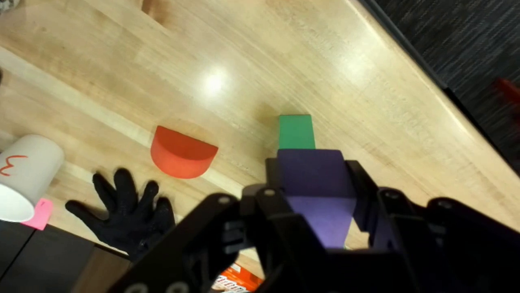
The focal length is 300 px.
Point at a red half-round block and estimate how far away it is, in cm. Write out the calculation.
Pixel: (183, 154)
Edges: (151, 145), (209, 167)
Apparent size = √((209 − 151)² + (167 − 145)²) = 62 px
True size ≈ 7.4 cm
Depth = focal length × true size ÷ apparent size = 300 × 7.4 ÷ 62 = 35.8 cm
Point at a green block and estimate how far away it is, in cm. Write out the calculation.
Pixel: (296, 132)
Edges: (279, 131), (313, 131)
Apparent size = 313 − 279 = 34 px
True size ≈ 3.7 cm
Depth = focal length × true size ÷ apparent size = 300 × 3.7 ÷ 34 = 32.6 cm
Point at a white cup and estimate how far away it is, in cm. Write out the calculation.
Pixel: (30, 175)
Edges: (32, 134), (32, 217)
Apparent size = 217 − 134 = 83 px
True size ≈ 10.7 cm
Depth = focal length × true size ÷ apparent size = 300 × 10.7 ÷ 83 = 38.7 cm
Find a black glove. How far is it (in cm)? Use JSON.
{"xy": [130, 216], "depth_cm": 45.6}
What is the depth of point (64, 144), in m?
0.40
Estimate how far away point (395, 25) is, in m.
1.27
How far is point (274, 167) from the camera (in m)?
0.15
